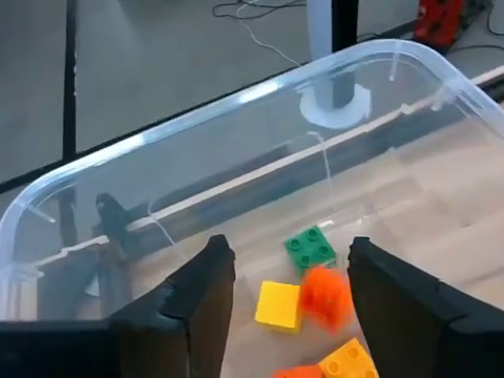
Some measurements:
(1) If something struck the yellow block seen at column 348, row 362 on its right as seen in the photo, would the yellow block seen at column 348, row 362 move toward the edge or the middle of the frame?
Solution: the middle
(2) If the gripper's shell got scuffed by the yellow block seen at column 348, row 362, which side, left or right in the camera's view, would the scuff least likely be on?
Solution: left
